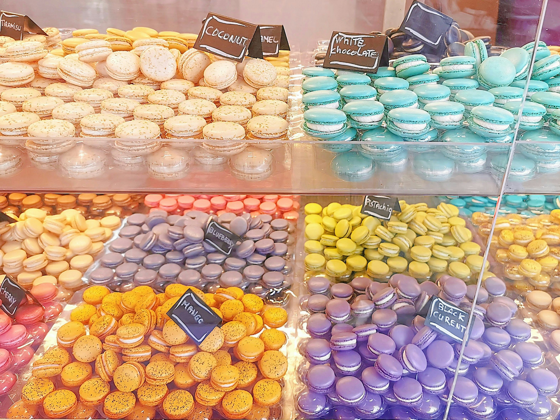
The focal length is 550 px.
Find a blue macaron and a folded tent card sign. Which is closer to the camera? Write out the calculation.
Blue macaron: at (364, 113), depth ≈ 59.8 cm
Folded tent card sign: at (357, 52), depth ≈ 72.4 cm
Comparison: 59.8 < 72.4
Closer to the camera: blue macaron
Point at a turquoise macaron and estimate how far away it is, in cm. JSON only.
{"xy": [324, 123], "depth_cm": 58.7}
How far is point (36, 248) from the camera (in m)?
0.898
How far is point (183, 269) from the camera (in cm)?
90.0
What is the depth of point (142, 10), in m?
1.000
